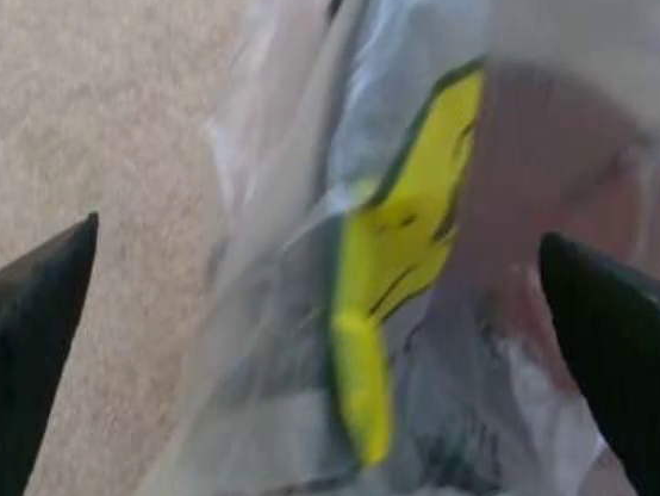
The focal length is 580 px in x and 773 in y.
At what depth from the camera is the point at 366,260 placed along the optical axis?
108 mm

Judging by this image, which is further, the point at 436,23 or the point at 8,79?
the point at 8,79

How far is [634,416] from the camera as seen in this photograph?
0.11 metres

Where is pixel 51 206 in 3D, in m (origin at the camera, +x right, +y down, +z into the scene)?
(-0.151, -0.017, 0.306)

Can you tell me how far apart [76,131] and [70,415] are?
117 millimetres

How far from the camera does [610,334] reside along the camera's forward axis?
0.383 feet

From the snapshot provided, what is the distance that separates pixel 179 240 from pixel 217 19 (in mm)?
108

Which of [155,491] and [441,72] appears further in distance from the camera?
[155,491]

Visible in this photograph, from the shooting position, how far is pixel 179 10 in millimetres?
348

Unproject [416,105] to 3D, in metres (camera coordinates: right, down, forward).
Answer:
(0.015, -0.019, 0.107)

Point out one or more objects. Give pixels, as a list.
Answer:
- bag [418,299]

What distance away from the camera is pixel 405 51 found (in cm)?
10.7

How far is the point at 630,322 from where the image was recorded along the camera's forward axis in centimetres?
11.2

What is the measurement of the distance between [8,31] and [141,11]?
7.5 cm

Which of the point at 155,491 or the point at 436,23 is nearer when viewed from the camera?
the point at 436,23

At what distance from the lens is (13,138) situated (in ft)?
1.00

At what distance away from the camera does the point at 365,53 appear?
4.28 inches
